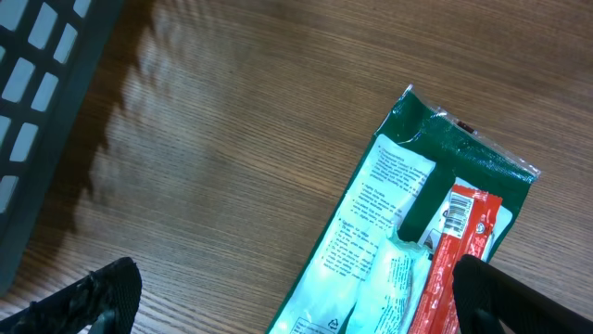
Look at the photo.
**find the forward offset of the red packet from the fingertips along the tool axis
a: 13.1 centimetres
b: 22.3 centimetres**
a

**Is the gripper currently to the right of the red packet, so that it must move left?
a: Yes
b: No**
b

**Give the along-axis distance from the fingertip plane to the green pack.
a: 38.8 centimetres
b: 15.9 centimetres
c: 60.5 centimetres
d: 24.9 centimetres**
b

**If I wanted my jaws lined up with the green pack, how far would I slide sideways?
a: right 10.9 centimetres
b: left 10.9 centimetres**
a

